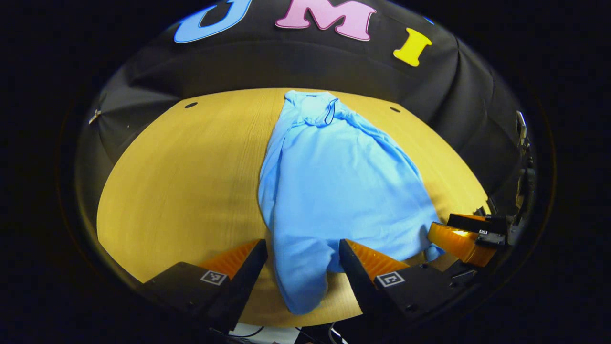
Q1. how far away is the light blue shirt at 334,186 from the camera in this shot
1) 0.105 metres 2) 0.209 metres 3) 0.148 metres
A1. 2)

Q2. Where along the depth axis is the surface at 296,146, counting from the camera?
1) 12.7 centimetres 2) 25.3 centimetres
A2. 2)

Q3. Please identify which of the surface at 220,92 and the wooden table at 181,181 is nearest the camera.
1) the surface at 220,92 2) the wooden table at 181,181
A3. 2)

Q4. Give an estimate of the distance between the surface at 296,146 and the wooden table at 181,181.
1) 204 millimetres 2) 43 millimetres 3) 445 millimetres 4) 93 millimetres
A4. 1)

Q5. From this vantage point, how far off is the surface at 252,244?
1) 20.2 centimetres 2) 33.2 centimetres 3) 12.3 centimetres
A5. 3)

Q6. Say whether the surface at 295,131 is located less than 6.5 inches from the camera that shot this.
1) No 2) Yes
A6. 1)

